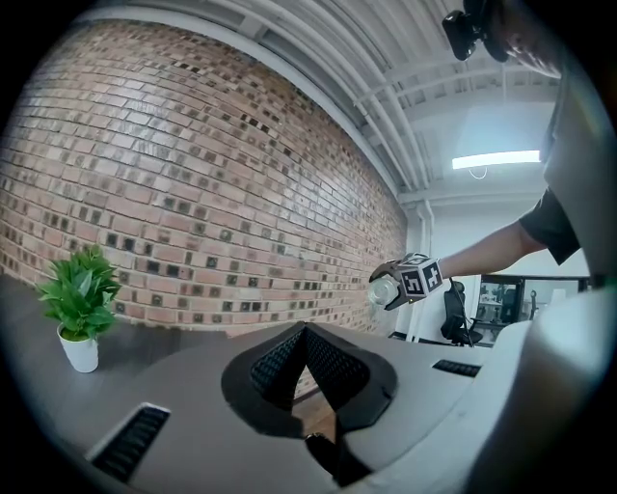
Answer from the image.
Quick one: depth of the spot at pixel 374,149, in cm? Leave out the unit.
156.1
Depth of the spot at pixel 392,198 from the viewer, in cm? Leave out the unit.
195.8
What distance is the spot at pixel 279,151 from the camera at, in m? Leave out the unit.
0.703
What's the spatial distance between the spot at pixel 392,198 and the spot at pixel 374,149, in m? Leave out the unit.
0.784
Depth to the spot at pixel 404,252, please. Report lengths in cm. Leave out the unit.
242.4
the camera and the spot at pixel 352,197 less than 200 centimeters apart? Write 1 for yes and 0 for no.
1
